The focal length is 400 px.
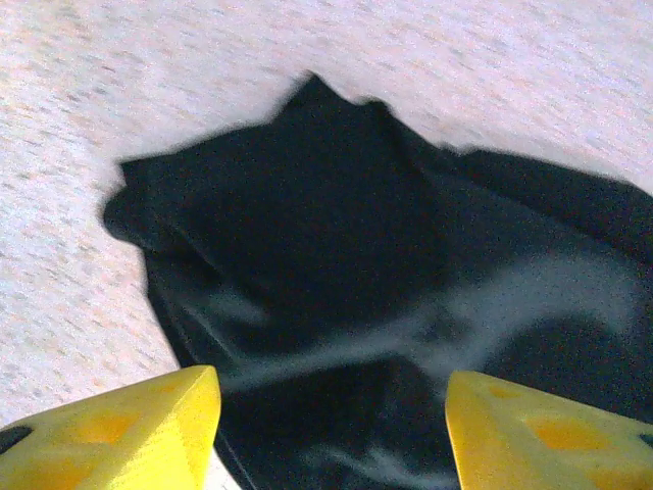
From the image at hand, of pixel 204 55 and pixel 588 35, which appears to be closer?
pixel 204 55

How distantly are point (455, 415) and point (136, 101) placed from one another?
0.637ft

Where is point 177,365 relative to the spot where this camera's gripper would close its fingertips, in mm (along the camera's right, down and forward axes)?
(-77, 28, 109)

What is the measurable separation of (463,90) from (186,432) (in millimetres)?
212

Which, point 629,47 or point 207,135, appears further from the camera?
point 629,47

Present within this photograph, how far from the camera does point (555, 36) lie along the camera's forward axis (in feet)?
0.730

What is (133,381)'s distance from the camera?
0.198 m

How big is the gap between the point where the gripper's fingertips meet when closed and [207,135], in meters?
0.151

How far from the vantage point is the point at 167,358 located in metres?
0.200

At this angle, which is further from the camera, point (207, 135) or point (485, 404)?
point (207, 135)

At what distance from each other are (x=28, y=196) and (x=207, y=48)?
112mm

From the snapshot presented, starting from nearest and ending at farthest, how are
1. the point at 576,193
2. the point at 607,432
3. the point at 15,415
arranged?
1. the point at 607,432
2. the point at 15,415
3. the point at 576,193

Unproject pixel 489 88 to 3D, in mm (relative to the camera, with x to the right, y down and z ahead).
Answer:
(90, -86, 218)

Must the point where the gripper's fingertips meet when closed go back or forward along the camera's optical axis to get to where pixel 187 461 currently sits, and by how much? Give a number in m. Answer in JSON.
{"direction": "back", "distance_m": 0.018}

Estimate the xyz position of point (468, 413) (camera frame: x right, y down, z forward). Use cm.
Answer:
(2.9, 3.4, 7.9)

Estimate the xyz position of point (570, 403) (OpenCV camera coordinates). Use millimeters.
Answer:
(45, 29, 72)

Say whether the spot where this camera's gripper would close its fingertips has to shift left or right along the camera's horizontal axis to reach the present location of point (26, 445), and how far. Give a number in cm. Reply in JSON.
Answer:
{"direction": "left", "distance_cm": 4.7}

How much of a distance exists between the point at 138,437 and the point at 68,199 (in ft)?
0.554

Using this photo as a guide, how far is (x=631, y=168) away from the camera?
0.233 m

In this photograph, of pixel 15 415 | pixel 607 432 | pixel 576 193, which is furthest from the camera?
pixel 576 193

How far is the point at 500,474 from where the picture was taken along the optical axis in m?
0.065

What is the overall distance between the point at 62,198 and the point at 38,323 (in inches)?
2.43

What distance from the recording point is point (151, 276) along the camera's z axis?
0.197 metres

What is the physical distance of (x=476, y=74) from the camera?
217 mm

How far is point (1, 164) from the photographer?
0.186m

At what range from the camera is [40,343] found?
191 mm

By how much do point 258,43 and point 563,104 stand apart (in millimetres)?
173
